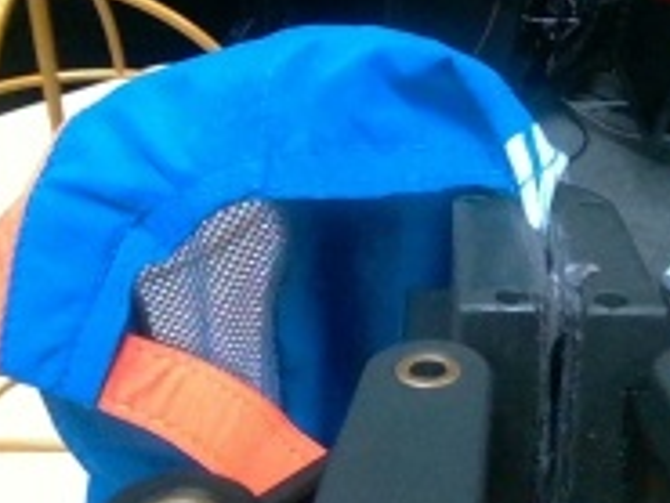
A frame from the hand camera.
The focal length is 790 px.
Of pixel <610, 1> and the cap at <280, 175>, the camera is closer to the cap at <280, 175>.
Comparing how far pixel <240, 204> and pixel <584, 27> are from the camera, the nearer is pixel <240, 204>.
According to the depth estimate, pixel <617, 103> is 2028 mm from the camera.
